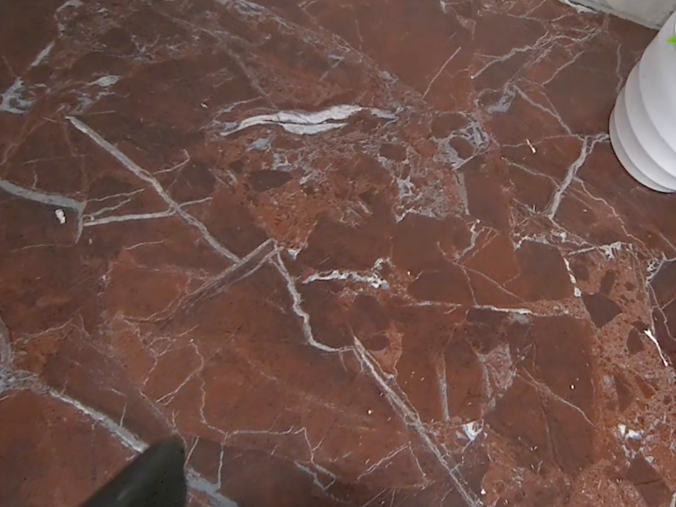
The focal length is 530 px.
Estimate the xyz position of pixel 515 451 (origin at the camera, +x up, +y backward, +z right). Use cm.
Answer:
(-11.7, -34.0, 11.5)

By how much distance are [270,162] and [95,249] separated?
11.3 centimetres

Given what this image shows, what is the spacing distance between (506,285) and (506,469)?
0.109 m

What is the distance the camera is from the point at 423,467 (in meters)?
0.335

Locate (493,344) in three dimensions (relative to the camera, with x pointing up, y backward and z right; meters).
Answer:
(-0.057, -0.356, 0.107)

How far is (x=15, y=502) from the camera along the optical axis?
322 mm

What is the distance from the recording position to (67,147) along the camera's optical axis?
1.208ft

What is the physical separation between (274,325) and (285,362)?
22mm

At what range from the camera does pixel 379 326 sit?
0.354 m

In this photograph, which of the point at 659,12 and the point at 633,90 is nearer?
the point at 633,90

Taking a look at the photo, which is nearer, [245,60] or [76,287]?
[76,287]

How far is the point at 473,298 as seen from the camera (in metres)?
0.362

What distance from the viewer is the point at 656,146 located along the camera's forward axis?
339mm

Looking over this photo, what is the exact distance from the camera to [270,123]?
383 millimetres

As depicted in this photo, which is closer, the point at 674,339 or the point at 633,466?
the point at 633,466

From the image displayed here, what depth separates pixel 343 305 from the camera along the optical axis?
1.167 ft

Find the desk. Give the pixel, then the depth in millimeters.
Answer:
(263, 192), 370 millimeters

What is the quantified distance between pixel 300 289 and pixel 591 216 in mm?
226
